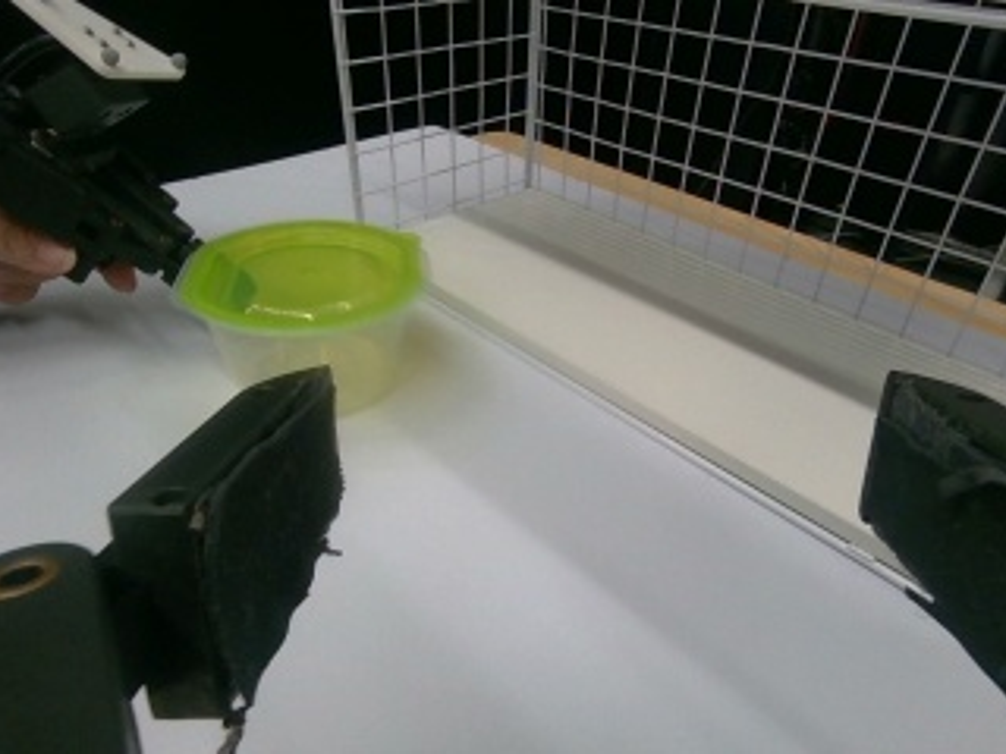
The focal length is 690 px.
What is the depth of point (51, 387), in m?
0.331
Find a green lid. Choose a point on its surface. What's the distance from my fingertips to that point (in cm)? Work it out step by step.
Where the fingertips would meet: pixel (587, 416), depth ≈ 11.2 cm
Green lid: pixel (315, 274), depth ≈ 35.1 cm
Forward = object depth - fingertip depth = 35.1 - 11.2 = 23.9 cm
Right of the fingertips ≈ -12.0 cm
Down from the fingertips ≈ -5.9 cm
Straight-line distance = √(forward² + right² + down²) = √(23.9² + (-12.0)² + (-5.9)²) = 27.4 cm
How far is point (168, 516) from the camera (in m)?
0.063
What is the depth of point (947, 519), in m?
0.078
